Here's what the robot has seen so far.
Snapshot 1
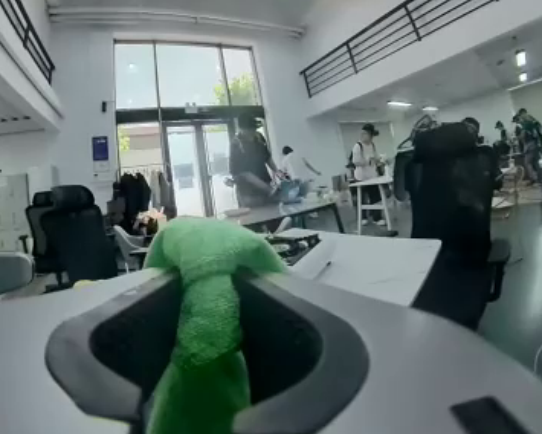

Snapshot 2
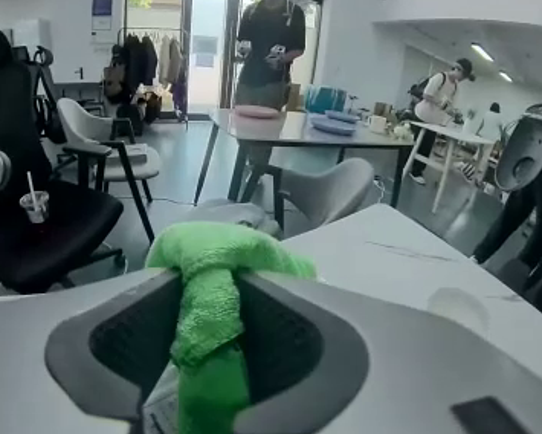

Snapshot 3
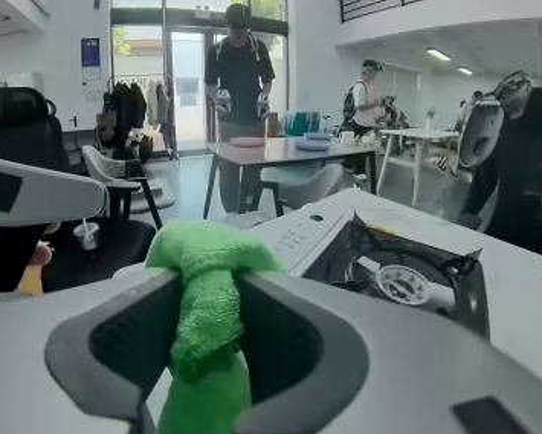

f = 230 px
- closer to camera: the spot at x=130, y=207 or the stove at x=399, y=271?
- the stove at x=399, y=271
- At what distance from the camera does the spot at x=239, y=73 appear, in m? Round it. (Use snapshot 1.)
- 4.9 m
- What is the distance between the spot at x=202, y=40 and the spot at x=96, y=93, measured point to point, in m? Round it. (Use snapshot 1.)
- 2.8 m
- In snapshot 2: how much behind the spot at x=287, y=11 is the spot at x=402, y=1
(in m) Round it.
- 1.7 m
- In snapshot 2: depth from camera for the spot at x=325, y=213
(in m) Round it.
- 0.7 m
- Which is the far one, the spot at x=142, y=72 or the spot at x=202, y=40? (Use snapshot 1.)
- the spot at x=202, y=40
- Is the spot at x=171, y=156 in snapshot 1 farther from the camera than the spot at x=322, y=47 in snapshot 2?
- yes
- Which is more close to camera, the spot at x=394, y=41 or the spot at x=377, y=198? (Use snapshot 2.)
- the spot at x=377, y=198
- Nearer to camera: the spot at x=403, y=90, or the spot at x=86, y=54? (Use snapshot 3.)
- the spot at x=86, y=54
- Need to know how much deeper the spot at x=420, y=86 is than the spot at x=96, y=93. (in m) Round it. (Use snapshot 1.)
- 1.1 m
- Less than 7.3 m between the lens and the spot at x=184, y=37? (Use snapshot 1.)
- yes
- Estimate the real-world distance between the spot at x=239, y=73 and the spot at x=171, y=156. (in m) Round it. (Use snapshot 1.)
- 2.7 m
